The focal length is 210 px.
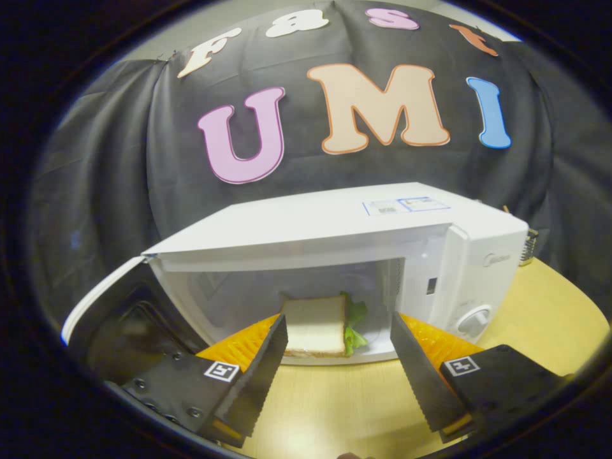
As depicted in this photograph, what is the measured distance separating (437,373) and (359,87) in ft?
1.992

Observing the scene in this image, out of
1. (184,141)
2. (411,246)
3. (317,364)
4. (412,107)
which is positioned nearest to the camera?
(411,246)

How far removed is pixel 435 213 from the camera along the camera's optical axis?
0.163 m

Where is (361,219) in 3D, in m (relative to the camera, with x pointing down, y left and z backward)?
(-0.010, -0.049, -0.178)

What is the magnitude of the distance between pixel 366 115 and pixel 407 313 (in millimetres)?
503

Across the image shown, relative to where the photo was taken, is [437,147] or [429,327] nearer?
[429,327]

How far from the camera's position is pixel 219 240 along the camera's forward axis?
0.191 m

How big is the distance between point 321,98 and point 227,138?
29.0 centimetres

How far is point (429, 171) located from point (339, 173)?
9.76 inches

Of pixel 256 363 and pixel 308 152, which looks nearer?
pixel 256 363

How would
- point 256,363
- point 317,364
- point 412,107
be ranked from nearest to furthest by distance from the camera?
point 256,363 → point 317,364 → point 412,107

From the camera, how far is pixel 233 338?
4.13 inches

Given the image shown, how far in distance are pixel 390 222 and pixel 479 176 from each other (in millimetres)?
553

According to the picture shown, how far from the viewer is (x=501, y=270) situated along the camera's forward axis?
0.377ft

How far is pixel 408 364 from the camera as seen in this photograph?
3.26 inches

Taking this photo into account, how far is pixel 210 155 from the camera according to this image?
542 mm

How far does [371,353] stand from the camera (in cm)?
22.1

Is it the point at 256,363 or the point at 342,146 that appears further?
the point at 342,146

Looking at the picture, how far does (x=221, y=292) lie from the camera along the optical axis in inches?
13.06

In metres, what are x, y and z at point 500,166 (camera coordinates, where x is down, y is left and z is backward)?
(-0.242, -0.604, -0.400)

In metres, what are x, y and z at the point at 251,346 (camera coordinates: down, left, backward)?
(0.074, 0.034, -0.096)

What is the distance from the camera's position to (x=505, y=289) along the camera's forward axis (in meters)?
0.121

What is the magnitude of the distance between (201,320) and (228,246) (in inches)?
6.83
